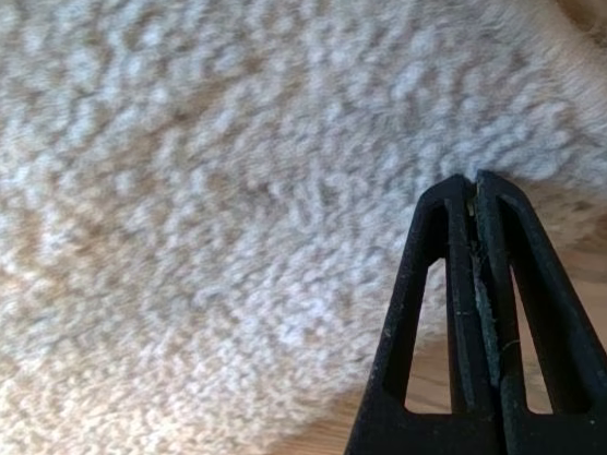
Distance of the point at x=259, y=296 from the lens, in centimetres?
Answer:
15.6 centimeters
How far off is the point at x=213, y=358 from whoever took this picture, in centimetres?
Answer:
17.7 centimeters
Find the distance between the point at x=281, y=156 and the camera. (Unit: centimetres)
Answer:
12.4 centimeters
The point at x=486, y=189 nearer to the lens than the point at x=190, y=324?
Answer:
Yes
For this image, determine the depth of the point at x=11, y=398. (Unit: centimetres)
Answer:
18.8 centimeters
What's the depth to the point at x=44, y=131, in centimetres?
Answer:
11.6 centimeters
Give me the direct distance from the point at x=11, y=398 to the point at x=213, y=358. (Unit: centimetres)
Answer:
5.3 centimeters
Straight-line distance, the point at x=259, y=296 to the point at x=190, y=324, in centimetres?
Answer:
1.9 centimeters
